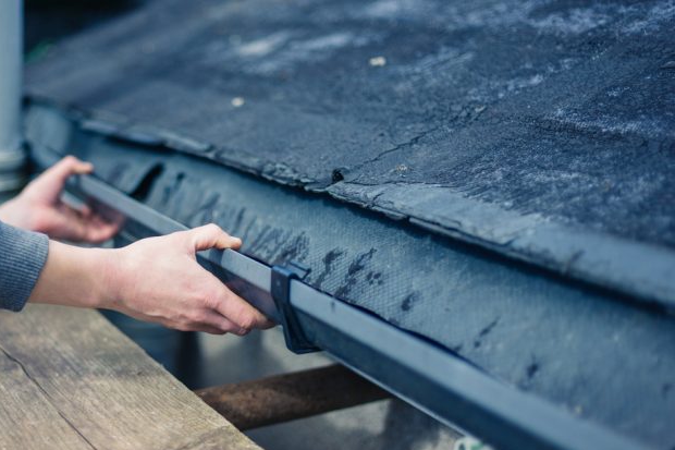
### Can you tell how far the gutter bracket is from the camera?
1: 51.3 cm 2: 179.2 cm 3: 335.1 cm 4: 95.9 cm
4

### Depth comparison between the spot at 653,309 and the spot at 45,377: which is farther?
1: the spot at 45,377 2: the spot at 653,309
1

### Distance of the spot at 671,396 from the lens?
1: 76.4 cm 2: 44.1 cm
1

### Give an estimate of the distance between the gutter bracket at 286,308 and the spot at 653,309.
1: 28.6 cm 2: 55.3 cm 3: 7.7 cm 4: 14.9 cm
1

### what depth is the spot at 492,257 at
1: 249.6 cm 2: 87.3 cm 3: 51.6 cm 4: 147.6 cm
2

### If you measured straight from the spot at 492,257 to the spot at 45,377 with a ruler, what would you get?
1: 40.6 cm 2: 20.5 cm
1

